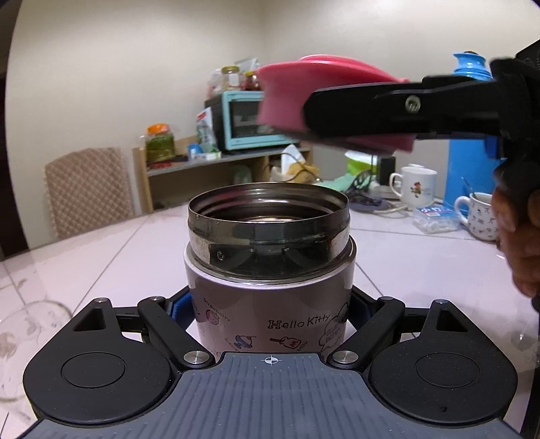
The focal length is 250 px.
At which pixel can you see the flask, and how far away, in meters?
(270, 270), 0.081 meters

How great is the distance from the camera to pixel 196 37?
1.106m

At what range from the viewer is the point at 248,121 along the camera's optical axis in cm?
120.5

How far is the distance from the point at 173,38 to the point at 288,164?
1.080 m

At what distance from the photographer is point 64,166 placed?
0.826 metres

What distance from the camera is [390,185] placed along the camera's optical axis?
0.513 meters

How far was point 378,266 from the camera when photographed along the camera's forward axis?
0.300 metres

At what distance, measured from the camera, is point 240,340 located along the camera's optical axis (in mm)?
91

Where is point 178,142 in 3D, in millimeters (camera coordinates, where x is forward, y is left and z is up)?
(1220, 493, 422)

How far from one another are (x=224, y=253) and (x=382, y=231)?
0.375 m

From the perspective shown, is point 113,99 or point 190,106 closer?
point 113,99

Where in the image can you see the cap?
(287,98)

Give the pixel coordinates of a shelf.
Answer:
(209, 162)

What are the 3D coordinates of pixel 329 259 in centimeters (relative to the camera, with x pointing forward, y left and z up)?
(8.9, -2.1, -1.3)

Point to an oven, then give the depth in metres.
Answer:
(250, 122), 1.221 metres

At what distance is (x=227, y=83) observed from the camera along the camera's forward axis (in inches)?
42.39

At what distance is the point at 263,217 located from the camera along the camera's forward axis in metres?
0.123

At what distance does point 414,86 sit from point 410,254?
31.4 cm

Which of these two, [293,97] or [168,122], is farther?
[168,122]

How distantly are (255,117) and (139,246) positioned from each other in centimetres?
102.2

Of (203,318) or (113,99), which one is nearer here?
(203,318)

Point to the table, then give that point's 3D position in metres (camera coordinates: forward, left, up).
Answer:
(101, 257), at (0.357, 0.289, -0.058)
